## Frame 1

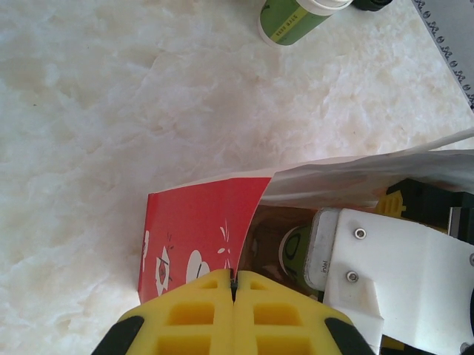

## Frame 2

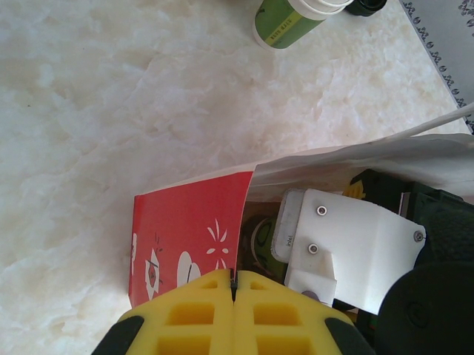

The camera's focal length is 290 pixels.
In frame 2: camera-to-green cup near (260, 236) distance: 30.3 cm
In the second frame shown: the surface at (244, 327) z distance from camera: 6.1 cm
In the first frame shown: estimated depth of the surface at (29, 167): 29.4 cm
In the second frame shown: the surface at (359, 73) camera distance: 48.7 cm
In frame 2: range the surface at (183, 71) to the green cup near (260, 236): 22.5 cm
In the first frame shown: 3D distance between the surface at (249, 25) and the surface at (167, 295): 41.5 cm
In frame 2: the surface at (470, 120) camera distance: 59.8 cm
